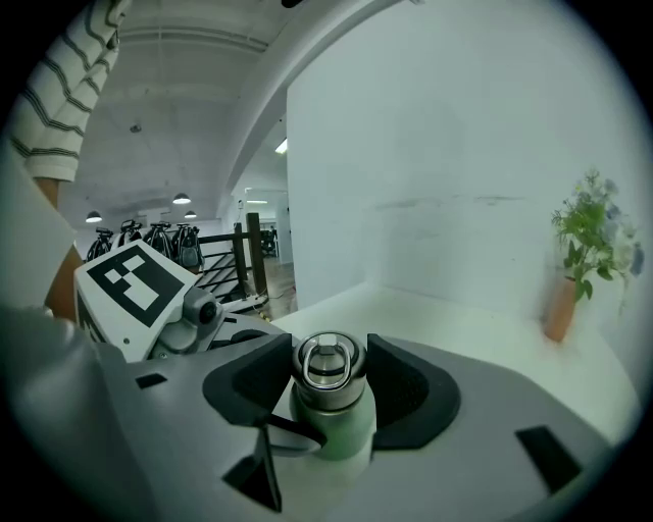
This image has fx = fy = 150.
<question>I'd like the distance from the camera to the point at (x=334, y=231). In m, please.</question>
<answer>approx. 0.690 m</answer>
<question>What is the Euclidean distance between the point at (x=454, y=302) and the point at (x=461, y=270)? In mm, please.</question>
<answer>approx. 93 mm</answer>
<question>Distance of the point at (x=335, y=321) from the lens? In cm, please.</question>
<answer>approx. 35.6 cm</answer>
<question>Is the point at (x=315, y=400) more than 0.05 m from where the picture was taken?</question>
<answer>yes</answer>
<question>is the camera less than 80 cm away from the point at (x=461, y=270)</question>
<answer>yes</answer>
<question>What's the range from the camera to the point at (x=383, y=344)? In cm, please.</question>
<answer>approx. 7.8 cm</answer>
